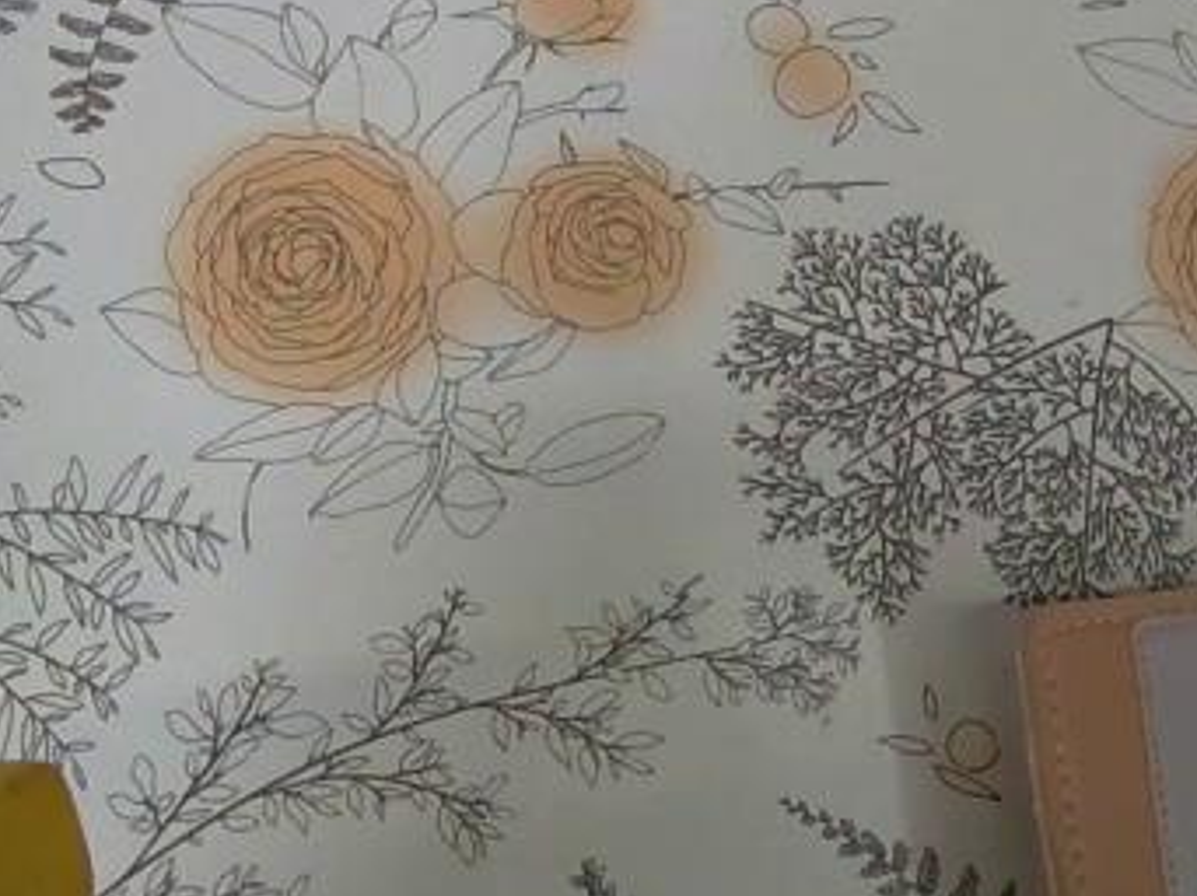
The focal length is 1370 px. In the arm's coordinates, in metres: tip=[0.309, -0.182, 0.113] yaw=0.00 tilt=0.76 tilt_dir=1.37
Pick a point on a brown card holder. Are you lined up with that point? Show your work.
Brown card holder: pixel (1083, 673)
Spot straight below the gripper: (630, 770)
Offset right in the image ≈ 0.064 m
Offset up in the image ≈ 0.012 m
Image right, in the arm's axes = (cos(yaw), sin(yaw)) = (cos(0.00), sin(0.00)) = (1.000, 0.000)
Image up, in the arm's axes = (-sin(yaw), cos(yaw)) = (0.000, 1.000)
Move = offset right × image right + offset up × image up = 0.064 × (1.000, 0.000) + 0.012 × (0.000, 1.000) = (0.064, 0.012) m
Target = tip + move = (0.309, -0.182) + (0.064, 0.012) = (0.373, -0.170) m
Length of the move = √(0.064² + 0.012²) = 0.065 m
Lined up (within 0.02 m)? 0.065 ≥ 0.02, so no
